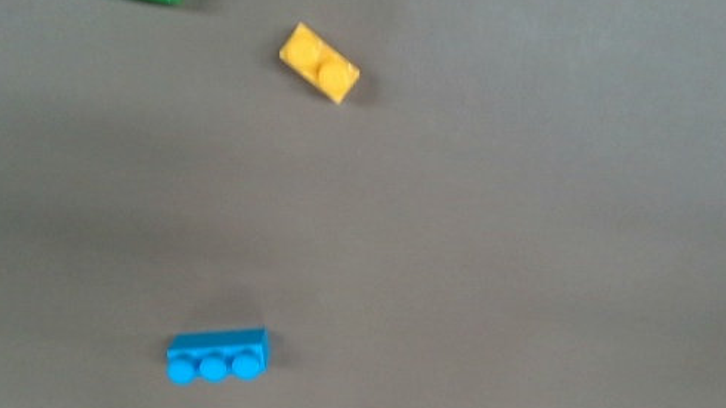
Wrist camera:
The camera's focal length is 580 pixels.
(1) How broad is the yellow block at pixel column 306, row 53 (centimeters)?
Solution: Probably around 3.4 cm.
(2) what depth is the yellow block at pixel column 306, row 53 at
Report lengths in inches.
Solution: I'd say 17.9 in.
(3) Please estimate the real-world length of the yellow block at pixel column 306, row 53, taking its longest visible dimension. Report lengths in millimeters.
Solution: It measures roughly 61 mm.
